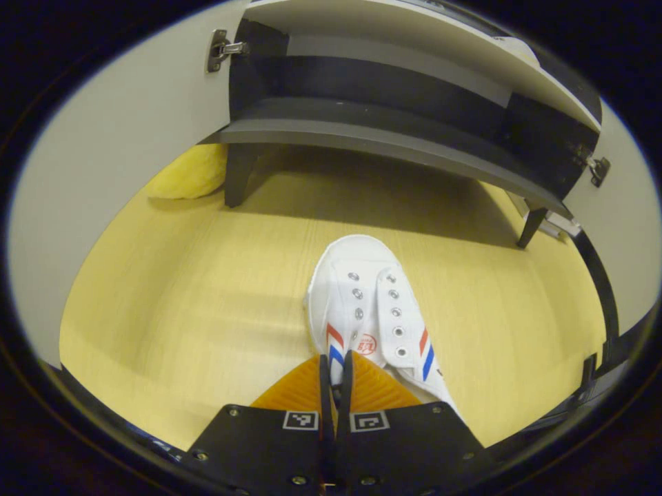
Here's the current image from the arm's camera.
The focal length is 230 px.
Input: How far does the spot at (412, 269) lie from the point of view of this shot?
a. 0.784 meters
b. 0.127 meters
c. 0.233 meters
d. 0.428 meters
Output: c
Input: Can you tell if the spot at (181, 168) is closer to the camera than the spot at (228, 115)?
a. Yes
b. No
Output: b
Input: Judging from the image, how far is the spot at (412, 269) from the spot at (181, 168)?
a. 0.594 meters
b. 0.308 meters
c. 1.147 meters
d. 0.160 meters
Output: b
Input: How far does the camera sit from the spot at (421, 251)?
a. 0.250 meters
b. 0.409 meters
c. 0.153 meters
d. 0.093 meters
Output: a
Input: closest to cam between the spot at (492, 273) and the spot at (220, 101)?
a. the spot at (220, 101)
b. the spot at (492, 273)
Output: a
